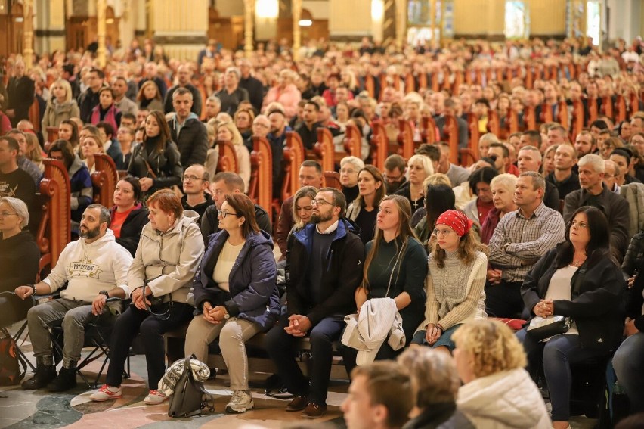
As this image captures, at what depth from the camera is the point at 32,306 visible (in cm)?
688

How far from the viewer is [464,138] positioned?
44.4 ft

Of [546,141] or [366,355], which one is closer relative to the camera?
[366,355]

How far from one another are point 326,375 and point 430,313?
2.27ft

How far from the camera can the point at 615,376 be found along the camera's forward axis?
5.59 metres

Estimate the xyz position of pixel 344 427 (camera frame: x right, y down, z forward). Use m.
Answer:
(0.12, 1.16, 5.65)

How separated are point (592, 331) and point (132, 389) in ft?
9.32

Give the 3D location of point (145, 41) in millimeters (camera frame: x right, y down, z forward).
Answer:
(-4503, -4397, 26422)

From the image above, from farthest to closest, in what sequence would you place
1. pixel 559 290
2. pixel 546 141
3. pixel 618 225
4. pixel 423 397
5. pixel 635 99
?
pixel 635 99, pixel 546 141, pixel 618 225, pixel 559 290, pixel 423 397

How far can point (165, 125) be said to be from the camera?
8.53 meters

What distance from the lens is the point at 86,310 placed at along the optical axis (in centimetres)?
647

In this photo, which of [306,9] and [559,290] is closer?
[559,290]

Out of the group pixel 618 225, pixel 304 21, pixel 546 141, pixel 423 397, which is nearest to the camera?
pixel 423 397

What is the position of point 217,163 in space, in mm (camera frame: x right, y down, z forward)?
(-970, -469, 9594)

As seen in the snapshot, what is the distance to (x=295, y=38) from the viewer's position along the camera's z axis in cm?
2664

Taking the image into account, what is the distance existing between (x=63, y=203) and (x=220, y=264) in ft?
8.33

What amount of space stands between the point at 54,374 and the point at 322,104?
21.0 feet

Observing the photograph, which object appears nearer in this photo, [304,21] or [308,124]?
[308,124]

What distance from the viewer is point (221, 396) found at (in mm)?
6398

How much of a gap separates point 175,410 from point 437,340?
5.06 feet

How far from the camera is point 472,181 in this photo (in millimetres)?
7582

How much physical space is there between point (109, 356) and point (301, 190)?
5.35 feet

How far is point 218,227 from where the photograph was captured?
23.0 ft
